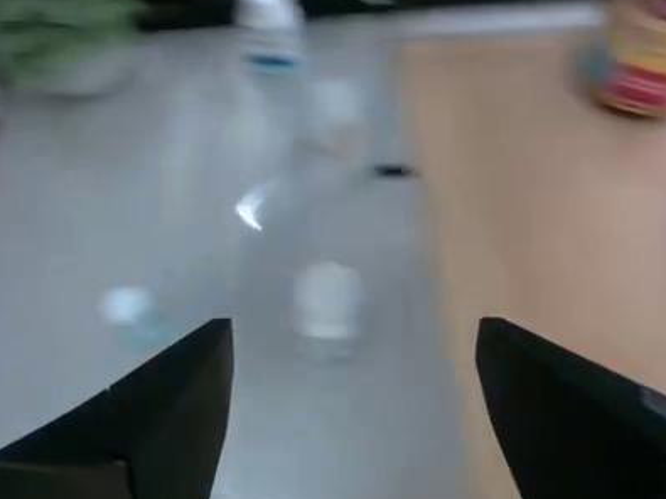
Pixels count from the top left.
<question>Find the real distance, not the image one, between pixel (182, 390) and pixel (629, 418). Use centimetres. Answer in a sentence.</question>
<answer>Measured point to point, pixel (182, 390) and pixel (629, 418) are 5.7 centimetres apart.</answer>
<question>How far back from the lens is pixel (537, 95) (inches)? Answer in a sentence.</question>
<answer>The depth of pixel (537, 95) is 14.1 inches.</answer>
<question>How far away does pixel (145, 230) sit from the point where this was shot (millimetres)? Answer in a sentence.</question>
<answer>From the viewpoint of this photo, pixel (145, 230) is 496 millimetres away.</answer>
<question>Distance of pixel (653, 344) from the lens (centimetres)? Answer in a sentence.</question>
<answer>From the viewpoint of this photo, pixel (653, 344) is 27.1 centimetres away.</answer>
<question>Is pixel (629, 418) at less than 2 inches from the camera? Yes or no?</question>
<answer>No.</answer>
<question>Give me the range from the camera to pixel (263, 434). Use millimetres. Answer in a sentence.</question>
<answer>From the viewpoint of this photo, pixel (263, 434) is 392 millimetres away.</answer>
